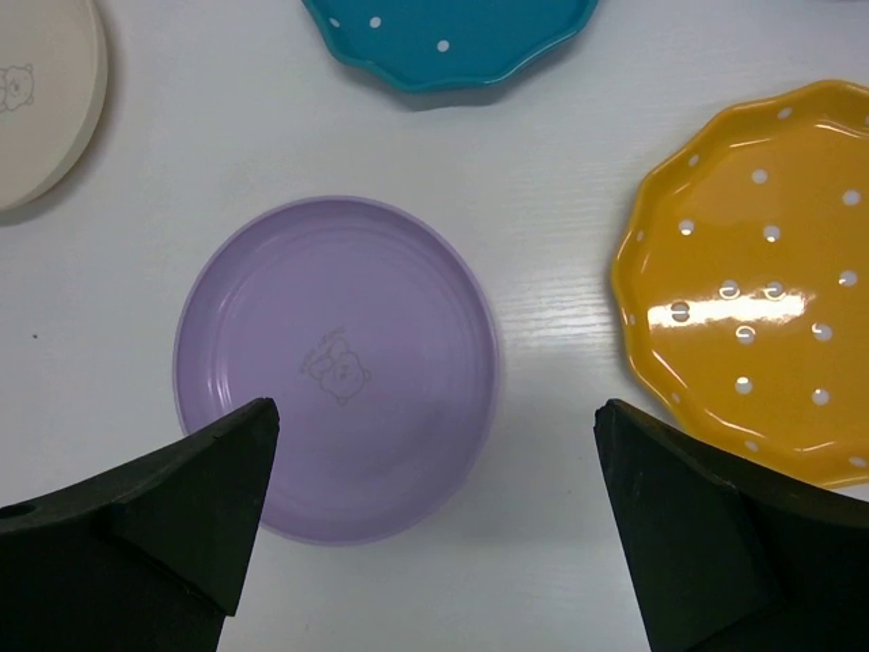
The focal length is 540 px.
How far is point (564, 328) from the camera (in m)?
0.299
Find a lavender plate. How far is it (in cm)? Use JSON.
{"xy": [336, 309], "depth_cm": 32.4}
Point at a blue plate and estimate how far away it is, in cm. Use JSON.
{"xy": [421, 44], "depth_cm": 31.5}
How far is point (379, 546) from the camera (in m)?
0.316
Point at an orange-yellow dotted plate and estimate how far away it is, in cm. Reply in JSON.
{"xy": [740, 268], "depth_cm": 27.4}
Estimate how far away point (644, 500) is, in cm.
11.4
